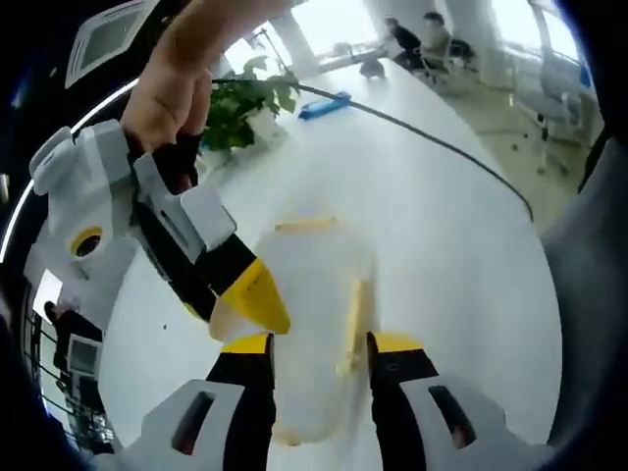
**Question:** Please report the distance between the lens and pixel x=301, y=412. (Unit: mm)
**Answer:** 149

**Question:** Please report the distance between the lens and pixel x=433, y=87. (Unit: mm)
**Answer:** 2176

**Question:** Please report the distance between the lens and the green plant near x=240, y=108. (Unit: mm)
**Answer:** 456

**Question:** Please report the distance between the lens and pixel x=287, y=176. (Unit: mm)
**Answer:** 413

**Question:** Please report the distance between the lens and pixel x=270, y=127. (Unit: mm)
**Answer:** 521

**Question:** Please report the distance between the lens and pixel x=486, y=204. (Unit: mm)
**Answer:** 200

